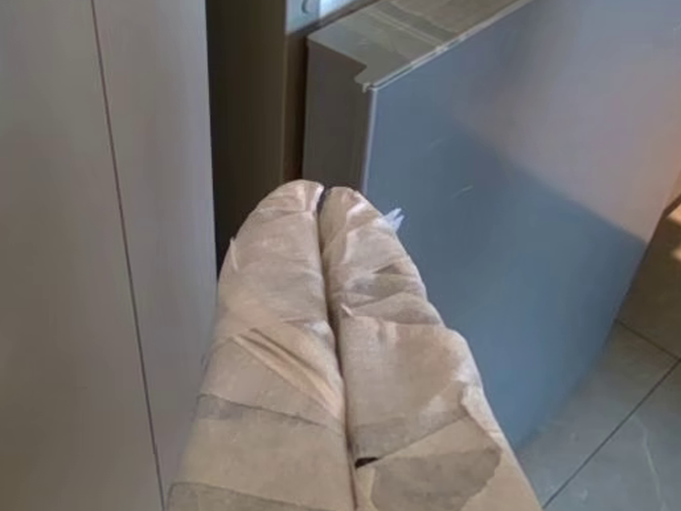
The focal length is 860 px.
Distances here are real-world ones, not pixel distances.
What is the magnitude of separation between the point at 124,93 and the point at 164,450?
1.056 ft

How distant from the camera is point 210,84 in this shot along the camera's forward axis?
0.510 meters

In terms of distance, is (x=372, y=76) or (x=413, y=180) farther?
(x=413, y=180)

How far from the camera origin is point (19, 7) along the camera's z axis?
346mm

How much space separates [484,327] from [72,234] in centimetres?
43.9

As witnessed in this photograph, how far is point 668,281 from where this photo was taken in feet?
4.832

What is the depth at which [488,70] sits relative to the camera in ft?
1.715

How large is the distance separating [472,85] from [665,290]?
1048 millimetres

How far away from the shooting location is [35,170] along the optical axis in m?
0.400

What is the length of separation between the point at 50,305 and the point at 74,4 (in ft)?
0.555

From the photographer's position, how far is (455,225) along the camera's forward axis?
60.9cm

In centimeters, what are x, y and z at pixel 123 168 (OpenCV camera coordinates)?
(-11.6, -4.7, 45.0)

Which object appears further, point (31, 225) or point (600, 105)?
point (600, 105)

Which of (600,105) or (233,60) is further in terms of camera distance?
(600,105)

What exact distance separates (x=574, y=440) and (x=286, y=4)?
37.31 inches

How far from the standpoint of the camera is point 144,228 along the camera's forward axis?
491 mm

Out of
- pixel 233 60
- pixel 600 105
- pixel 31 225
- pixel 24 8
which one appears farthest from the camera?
pixel 600 105

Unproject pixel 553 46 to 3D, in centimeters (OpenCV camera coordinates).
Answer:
(13.2, -13.4, 57.4)

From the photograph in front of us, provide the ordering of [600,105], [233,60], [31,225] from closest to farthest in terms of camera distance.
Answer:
[31,225] < [233,60] < [600,105]

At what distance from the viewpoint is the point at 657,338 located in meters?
1.386

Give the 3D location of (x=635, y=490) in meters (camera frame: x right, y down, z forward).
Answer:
(0.385, 0.311, 1.203)

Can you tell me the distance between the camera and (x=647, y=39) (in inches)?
27.52

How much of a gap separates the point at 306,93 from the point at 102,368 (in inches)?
8.25
